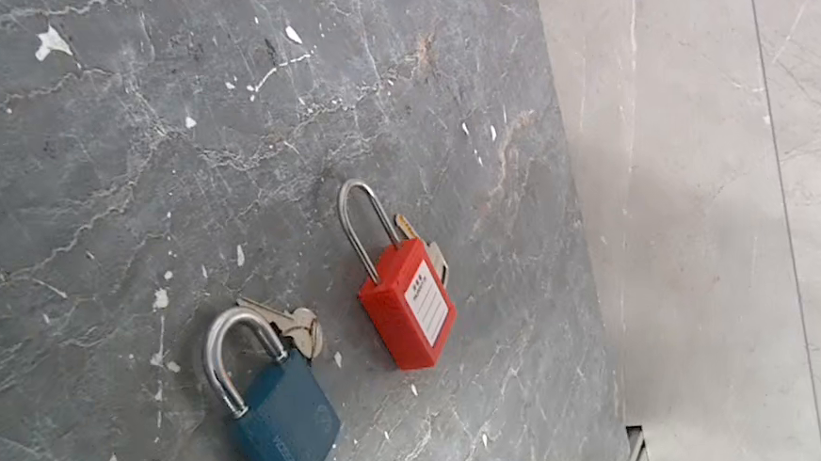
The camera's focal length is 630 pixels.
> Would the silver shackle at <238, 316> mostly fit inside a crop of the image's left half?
yes
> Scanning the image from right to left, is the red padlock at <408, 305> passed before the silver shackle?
yes
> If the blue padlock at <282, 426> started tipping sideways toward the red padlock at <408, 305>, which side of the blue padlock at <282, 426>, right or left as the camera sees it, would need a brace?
right
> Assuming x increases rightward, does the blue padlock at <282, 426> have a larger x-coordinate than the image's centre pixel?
no
